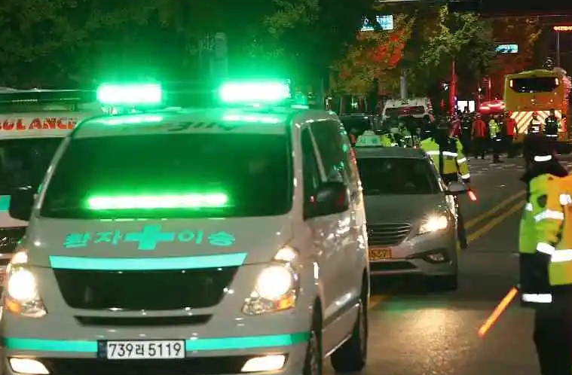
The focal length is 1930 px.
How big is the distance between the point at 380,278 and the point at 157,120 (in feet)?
25.7

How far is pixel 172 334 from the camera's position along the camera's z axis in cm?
1084

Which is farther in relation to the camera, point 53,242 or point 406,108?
point 406,108

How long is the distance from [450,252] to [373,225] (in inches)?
32.7

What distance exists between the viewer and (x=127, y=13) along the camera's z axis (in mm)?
35140

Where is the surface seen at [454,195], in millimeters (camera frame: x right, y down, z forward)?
(1752, 82, 20104)

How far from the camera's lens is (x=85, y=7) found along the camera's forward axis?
3471 centimetres

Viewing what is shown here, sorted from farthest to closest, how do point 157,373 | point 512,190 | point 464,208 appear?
point 512,190 > point 464,208 > point 157,373

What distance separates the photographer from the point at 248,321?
10.9m

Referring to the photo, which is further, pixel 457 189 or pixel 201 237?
pixel 457 189

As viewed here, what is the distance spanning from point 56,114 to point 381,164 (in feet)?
14.2

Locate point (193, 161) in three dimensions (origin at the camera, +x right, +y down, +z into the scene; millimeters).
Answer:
(-577, -162, 12101)

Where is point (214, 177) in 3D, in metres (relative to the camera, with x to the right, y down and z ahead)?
(-0.44, -0.06, 11.93)

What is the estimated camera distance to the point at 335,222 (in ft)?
41.5

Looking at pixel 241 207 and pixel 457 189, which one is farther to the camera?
pixel 457 189

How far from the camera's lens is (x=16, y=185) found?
17.2 m

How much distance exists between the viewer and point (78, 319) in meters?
11.0

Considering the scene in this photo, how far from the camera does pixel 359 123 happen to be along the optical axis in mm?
38953

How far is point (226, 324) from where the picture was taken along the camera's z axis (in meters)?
10.9

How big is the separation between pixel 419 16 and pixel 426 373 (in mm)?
61361

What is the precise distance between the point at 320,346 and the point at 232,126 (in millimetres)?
1597

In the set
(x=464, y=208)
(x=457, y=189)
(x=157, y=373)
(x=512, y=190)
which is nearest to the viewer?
(x=157, y=373)

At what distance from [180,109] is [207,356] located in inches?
104
